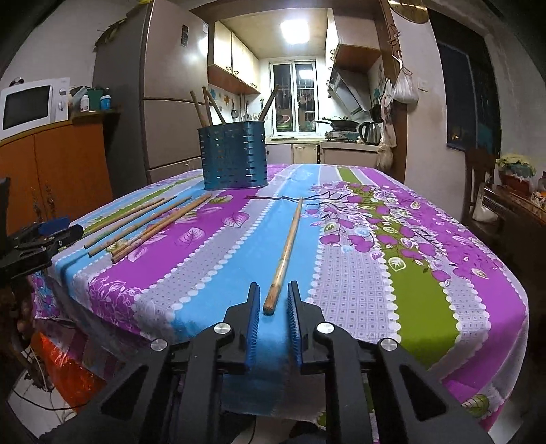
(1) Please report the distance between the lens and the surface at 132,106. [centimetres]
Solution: Approximately 71.0 cm
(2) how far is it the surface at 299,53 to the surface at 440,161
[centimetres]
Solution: Approximately 286.8 cm
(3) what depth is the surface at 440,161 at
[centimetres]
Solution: Approximately 106.9 cm
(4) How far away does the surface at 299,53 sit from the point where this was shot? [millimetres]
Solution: Approximately 2470 mm
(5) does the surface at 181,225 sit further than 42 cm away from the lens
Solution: No
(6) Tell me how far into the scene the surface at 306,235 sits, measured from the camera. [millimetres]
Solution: Approximately 212 mm
